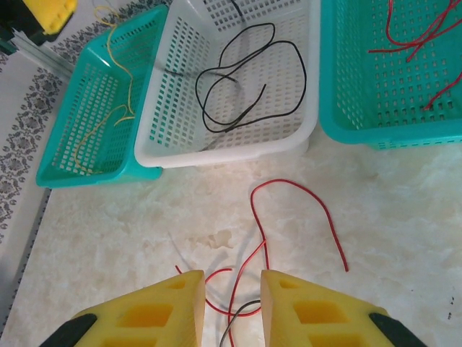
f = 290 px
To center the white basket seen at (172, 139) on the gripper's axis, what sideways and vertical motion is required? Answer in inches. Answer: left by 3.7 inches / down by 2.8 inches
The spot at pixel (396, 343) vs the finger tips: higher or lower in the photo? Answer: lower
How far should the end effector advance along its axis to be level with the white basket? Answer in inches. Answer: around 14.5 inches
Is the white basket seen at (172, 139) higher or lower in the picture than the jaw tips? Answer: higher
